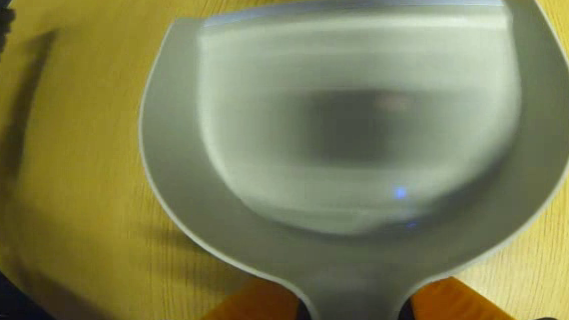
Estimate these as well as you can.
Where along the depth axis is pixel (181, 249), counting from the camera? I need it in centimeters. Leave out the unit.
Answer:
17.0
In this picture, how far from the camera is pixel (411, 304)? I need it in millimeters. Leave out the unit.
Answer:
94
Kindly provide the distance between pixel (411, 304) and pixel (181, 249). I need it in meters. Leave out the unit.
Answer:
0.126
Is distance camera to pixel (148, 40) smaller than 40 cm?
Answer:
yes
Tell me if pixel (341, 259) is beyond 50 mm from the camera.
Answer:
yes
